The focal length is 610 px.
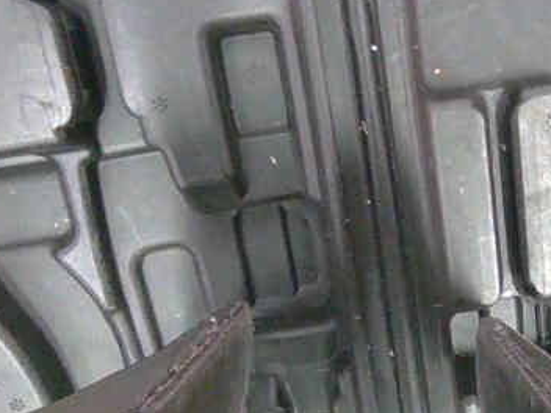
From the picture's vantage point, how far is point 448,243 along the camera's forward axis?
13.9 centimetres

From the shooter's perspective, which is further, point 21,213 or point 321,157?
point 21,213

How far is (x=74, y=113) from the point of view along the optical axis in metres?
0.140

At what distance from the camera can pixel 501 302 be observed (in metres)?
0.151

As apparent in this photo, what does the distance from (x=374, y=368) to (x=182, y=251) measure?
58 millimetres

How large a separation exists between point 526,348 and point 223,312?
2.75 inches

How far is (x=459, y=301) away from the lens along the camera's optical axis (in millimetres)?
143

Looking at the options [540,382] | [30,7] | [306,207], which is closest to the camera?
[540,382]

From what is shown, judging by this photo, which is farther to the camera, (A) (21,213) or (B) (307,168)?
(A) (21,213)

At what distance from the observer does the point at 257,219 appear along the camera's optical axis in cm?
16.1

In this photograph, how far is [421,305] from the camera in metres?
0.146

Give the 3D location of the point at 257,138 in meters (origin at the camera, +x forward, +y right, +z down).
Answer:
(0.141, -0.004, -0.015)

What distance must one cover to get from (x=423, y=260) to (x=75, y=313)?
0.092 m

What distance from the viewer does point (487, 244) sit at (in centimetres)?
14.0

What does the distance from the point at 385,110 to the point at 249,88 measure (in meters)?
0.030

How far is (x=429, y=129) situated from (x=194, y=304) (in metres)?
0.077

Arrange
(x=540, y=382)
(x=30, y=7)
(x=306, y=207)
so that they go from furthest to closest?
(x=306, y=207) > (x=30, y=7) > (x=540, y=382)

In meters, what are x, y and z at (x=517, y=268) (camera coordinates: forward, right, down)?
(0.144, 0.060, 0.015)

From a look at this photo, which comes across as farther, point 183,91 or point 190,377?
point 183,91

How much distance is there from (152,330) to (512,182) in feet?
0.328

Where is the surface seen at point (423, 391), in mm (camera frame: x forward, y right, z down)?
(150, 38, 47)

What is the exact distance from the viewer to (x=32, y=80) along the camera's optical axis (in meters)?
0.138

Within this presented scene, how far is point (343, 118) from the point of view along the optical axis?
13.8 centimetres
